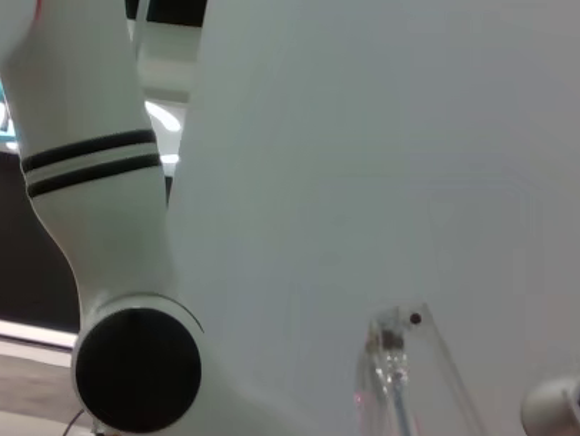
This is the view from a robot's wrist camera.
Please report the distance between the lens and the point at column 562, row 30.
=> I'd estimate 74.8 centimeters.
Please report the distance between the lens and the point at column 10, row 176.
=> I'd estimate 500.3 centimeters.
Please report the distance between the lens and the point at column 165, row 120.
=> I'd estimate 328.4 centimeters.
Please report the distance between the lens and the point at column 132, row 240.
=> I'd estimate 43.3 centimeters.
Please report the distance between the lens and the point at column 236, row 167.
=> I'd estimate 78.4 centimeters.
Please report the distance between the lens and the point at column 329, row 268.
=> I'd estimate 76.3 centimeters.
